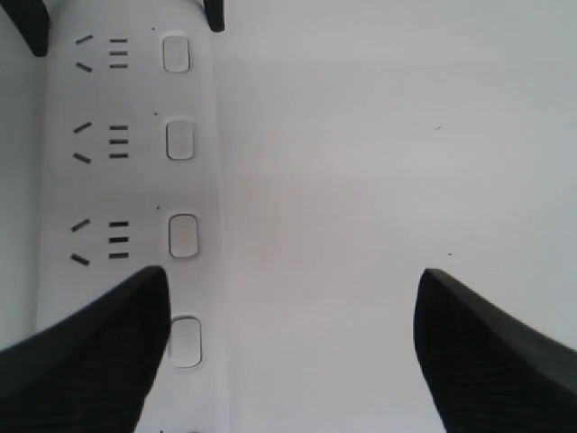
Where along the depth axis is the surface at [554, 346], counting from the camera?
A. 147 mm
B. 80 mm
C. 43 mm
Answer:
B
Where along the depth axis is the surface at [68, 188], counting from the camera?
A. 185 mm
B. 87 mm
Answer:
A
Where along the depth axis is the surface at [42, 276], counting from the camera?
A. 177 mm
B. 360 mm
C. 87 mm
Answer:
A
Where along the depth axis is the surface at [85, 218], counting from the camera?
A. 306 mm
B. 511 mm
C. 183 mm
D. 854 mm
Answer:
C
